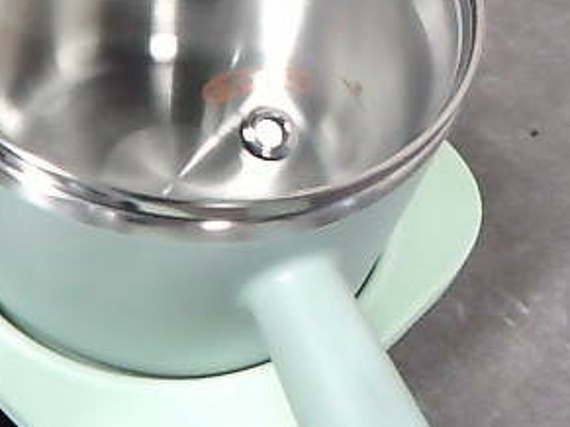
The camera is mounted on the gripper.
Find the distance between the surface at x=185, y=161 and the camera.
(A) 18.8 cm (B) 43.1 cm (C) 28.5 cm (D) 65.2 cm
C
Find the distance between the surface at x=516, y=253 and the camera.
(A) 38.9 cm (B) 78.2 cm
A
Find the distance between the surface at x=228, y=377 and the camera.
(A) 27.3 cm (B) 67.9 cm (C) 43.1 cm (D) 107.1 cm
A
Find the distance between the surface at x=500, y=71 and the camera.
(A) 45.1 cm (B) 25.4 cm
A
Find the distance between the surface at x=218, y=359 and the camera.
(A) 46.0 cm (B) 26.2 cm (C) 80.7 cm
B
